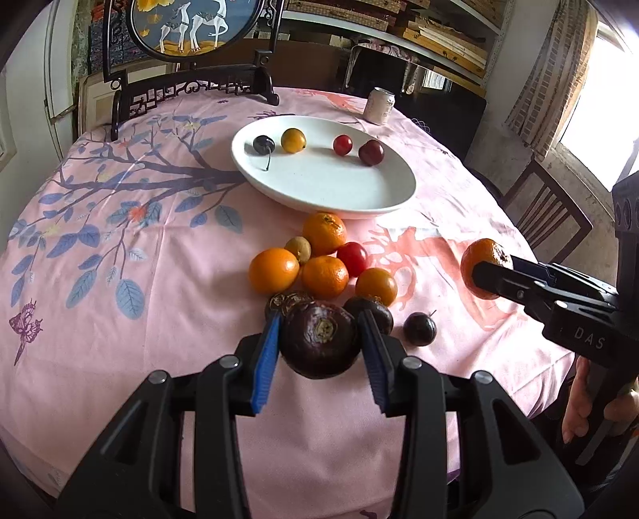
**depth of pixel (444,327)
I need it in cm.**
21.0 centimetres

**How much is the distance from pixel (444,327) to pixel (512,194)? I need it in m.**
0.841 metres

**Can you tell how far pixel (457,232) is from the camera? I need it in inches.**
12.4 inches

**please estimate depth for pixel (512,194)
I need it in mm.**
702 millimetres

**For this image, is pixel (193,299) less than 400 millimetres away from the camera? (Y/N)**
Y

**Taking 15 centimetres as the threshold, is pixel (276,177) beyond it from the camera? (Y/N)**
Y

